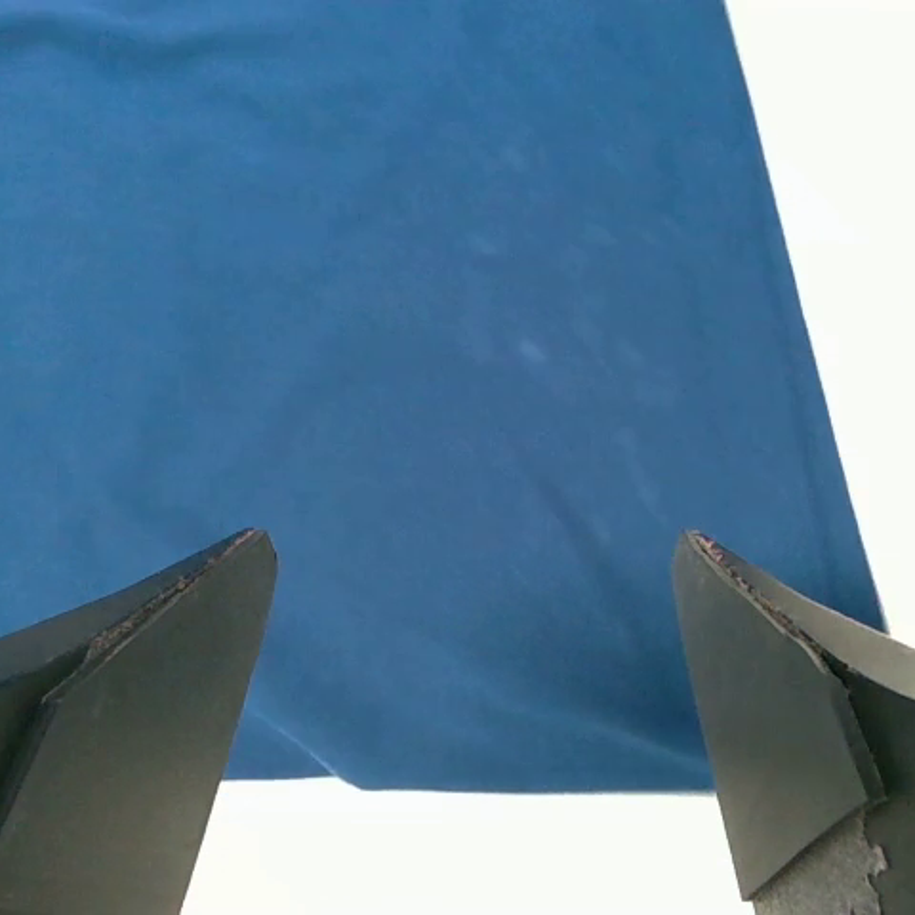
Operator: Camera view: the blue cloth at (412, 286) left or right of the gripper? Use a full sentence.
Robot: Relative to my fingers, the blue cloth is on my left.
Operator: Determine if the end effector, advanced 30 cm along its pointing direction, would still be short of the blue cloth.
Robot: No.
